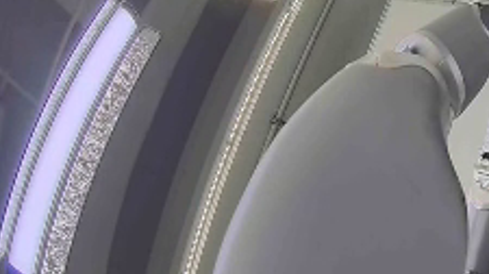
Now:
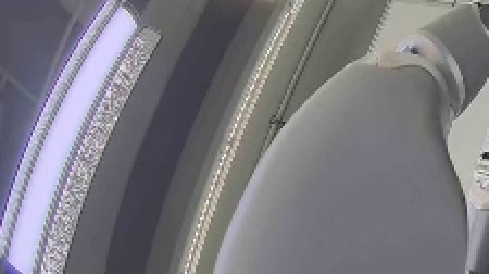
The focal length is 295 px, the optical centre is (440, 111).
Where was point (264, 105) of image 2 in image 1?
[263, 105]
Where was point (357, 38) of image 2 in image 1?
[357, 36]
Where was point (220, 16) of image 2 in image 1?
[220, 16]
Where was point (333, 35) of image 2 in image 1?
[333, 34]
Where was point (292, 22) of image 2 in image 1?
[292, 21]
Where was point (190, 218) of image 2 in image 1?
[191, 218]
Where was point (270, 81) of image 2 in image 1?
[270, 81]
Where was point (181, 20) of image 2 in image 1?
[181, 21]
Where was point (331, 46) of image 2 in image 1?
[331, 45]
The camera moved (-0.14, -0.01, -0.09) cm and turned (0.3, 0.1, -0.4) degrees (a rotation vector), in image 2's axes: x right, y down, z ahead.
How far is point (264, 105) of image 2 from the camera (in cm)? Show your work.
In image 1: (263, 105)
Lens distortion: too large to triangulate
Depth by eye ≈ 152.6 cm
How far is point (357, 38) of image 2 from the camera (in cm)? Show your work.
In image 1: (357, 36)
Lens distortion: too large to triangulate
Depth by eye ≈ 173.1 cm
